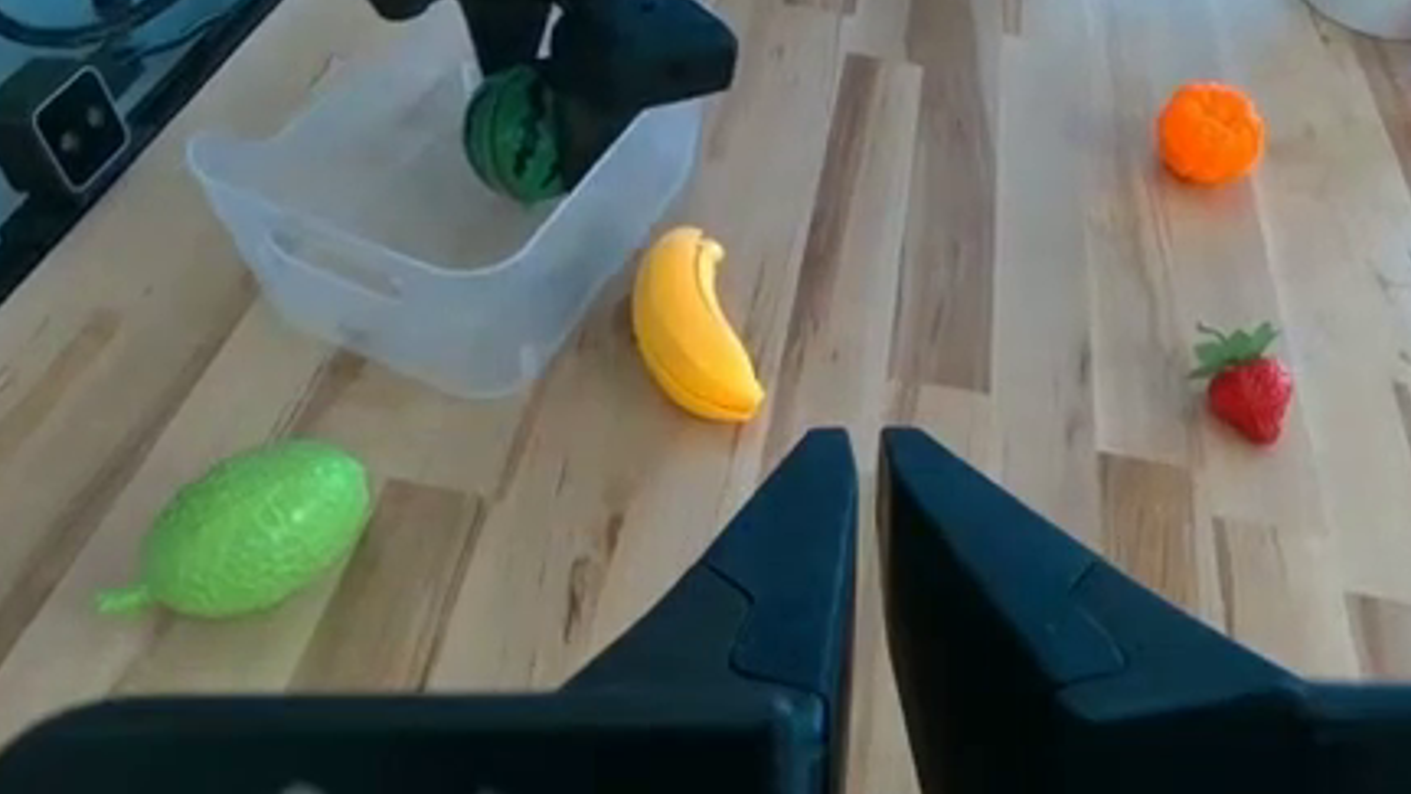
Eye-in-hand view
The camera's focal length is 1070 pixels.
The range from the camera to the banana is 40.9cm.
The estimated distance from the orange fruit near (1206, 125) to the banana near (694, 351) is 29.8cm.
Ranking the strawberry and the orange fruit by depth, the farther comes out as the orange fruit.
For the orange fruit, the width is 5.0cm.
